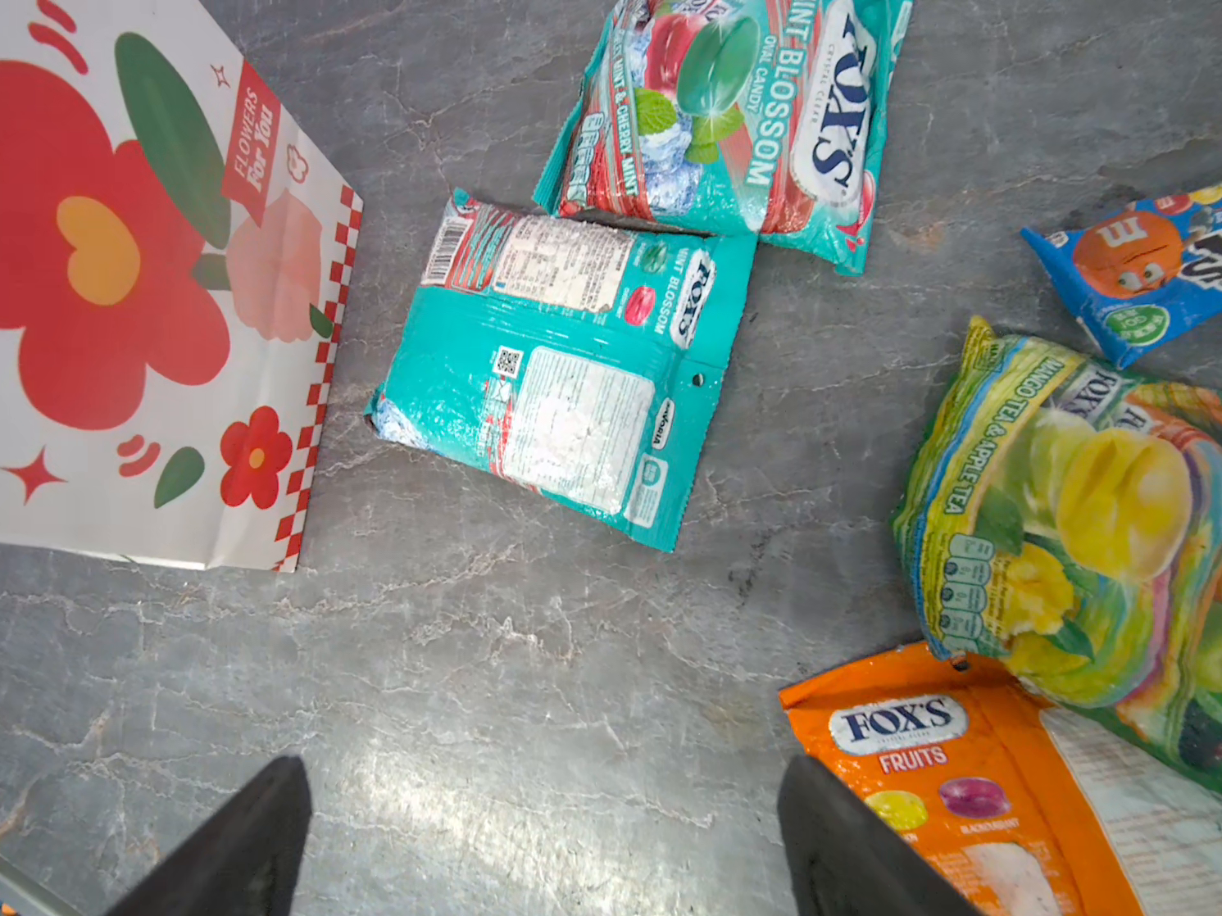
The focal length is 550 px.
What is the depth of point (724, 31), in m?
0.249
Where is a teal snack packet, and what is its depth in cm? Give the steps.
Location: (727, 124)
Endpoints: (585, 83), (885, 138)
Size in the image = √((885 − 585)² + (138 − 83)²) = 305 px
Physical size ≈ 13.8 cm
Depth = focal length × physical size / size in the image = 550 × 13.8 / 305 = 24.9 cm
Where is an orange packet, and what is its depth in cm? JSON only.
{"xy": [1110, 862], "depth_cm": 16.2}
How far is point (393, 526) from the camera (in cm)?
28.6
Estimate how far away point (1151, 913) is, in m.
0.156
